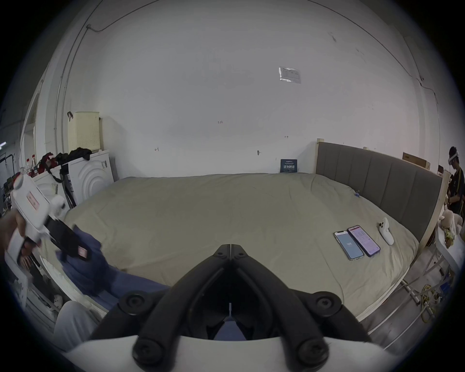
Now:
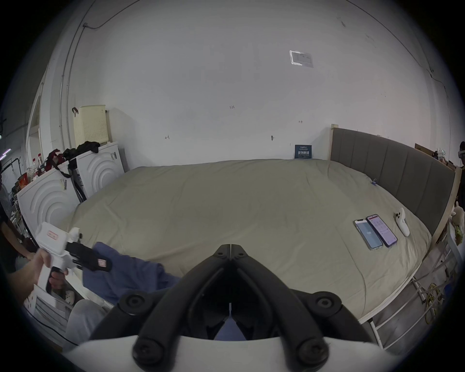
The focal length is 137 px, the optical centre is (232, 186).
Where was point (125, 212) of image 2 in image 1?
[113, 221]
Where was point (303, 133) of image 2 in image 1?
[288, 148]
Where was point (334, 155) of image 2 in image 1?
[319, 168]
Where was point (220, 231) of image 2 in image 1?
[201, 242]
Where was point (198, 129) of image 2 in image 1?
[187, 143]
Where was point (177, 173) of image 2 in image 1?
[165, 185]
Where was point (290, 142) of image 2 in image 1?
[276, 157]
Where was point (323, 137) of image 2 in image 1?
[309, 151]
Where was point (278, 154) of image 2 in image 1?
[264, 168]
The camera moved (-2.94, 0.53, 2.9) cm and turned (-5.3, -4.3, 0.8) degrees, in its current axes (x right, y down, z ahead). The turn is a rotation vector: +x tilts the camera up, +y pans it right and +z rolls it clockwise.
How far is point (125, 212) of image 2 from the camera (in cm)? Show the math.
In image 1: (113, 221)
Lens distortion: too large to triangulate
Depth ≈ 50.3 cm
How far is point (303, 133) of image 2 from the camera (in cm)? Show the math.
In image 1: (288, 148)
Lens distortion: too large to triangulate
Depth ≈ 108.9 cm
